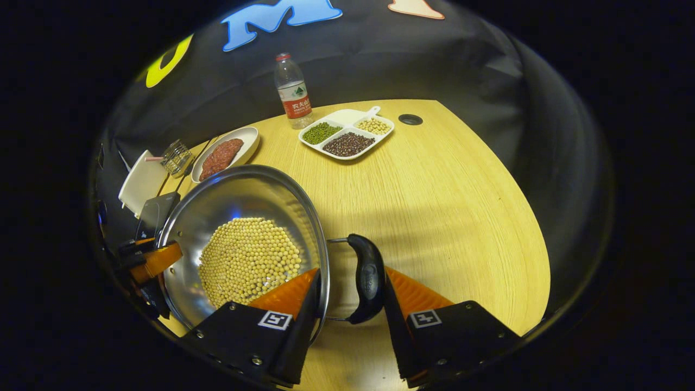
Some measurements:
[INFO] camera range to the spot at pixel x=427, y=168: 0.246 metres.
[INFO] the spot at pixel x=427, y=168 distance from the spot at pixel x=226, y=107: 0.592 metres.
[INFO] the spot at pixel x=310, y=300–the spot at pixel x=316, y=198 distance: 0.166 metres.
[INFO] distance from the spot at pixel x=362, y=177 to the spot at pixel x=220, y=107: 0.536 metres.
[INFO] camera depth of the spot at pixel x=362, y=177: 0.251 metres.
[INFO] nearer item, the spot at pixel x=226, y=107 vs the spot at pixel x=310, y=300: The spot at pixel x=310, y=300.
